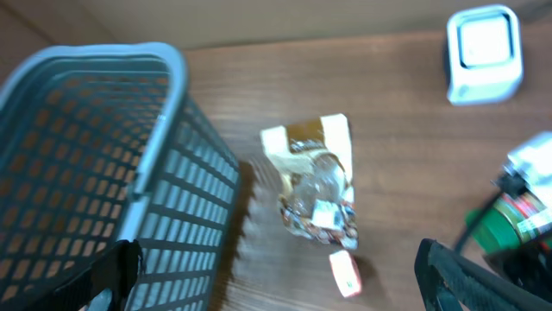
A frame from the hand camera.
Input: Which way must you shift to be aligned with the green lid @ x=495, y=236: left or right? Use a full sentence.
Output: The green lid @ x=495, y=236 is positioned to the gripper's right.
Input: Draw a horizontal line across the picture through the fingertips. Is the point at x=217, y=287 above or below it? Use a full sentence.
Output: The point at x=217, y=287 appears below the fingertips in the picture.
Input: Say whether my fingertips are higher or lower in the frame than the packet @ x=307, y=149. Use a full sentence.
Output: The fingertips are lower in the frame.
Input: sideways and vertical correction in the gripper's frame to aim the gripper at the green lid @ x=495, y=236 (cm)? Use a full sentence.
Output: The in-plane displacement from the gripper axis to the green lid @ x=495, y=236 amounts to 27.3 centimetres right and 16.8 centimetres down.
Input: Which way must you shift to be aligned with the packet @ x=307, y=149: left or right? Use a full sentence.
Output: The packet @ x=307, y=149 is positioned to the gripper's right.
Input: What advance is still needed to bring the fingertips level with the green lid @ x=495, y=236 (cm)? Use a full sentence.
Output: The approach-axis offset between the TCP and the green lid @ x=495, y=236 is 19.5 centimetres.
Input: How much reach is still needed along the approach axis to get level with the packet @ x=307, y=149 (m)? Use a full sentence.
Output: Looking down the gripper's axis, the fingertips are behind the packet @ x=307, y=149 by 0.372 metres.
